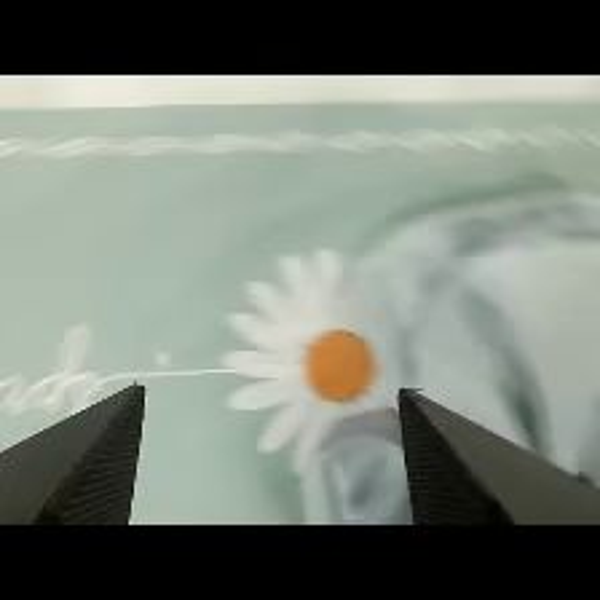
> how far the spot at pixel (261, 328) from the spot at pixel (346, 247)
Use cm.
approx. 6.0 cm
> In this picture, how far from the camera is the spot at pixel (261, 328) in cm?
approx. 32.5 cm
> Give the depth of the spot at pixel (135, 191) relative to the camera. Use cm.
approx. 31.0 cm
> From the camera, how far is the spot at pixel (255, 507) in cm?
approx. 33.4 cm
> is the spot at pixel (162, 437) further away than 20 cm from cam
yes
